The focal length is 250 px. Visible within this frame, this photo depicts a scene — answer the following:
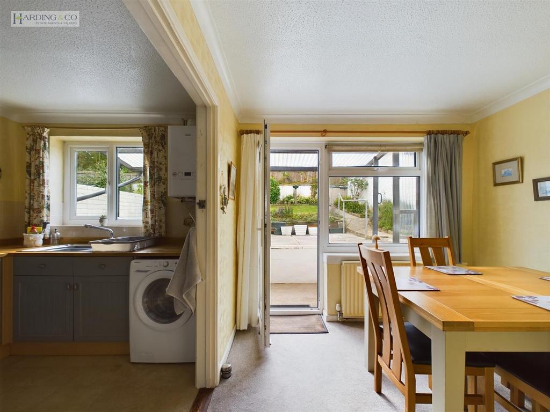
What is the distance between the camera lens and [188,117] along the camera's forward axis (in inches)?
114

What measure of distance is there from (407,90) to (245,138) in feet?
5.59

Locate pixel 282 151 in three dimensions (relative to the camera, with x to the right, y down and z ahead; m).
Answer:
(0.10, -0.72, 3.31)

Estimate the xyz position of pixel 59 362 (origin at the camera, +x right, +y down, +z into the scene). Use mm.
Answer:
(-1834, 1340, 2137)

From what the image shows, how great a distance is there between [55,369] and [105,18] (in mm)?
2622

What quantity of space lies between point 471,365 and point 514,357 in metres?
0.26

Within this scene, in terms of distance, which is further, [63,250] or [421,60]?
[63,250]

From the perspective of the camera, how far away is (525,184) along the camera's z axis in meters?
2.35

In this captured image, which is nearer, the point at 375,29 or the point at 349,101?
the point at 375,29

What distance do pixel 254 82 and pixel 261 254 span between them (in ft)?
5.37

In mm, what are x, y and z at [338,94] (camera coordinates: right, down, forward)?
(620, -1095, 2461)

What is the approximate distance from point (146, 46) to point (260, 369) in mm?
2522

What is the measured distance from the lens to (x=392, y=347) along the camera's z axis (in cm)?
157

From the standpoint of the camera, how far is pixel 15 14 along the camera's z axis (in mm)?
1422

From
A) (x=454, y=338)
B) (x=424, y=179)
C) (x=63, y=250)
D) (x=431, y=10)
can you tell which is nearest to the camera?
(x=454, y=338)

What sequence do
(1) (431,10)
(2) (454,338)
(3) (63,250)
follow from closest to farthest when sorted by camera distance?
(2) (454,338), (1) (431,10), (3) (63,250)

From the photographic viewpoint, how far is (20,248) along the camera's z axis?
7.97 ft

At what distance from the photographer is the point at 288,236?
469 cm

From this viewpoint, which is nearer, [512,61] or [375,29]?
[375,29]

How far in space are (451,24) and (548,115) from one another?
4.77 feet

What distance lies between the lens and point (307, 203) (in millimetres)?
3818

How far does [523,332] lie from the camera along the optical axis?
3.64 ft

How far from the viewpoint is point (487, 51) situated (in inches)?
70.7
